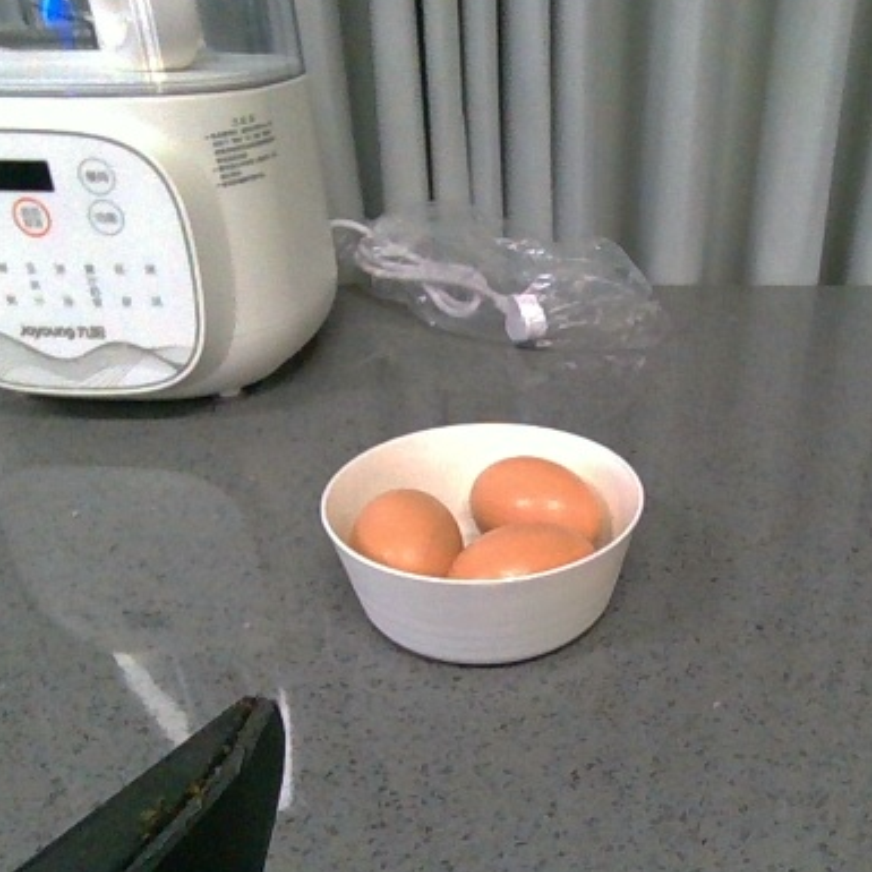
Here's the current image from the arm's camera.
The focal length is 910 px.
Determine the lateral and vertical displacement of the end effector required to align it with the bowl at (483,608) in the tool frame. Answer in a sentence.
It's 3.3 centimeters left and 10.2 centimeters down in the gripper's frame.

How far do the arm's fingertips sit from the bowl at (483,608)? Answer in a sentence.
That's about 19.6 centimeters.

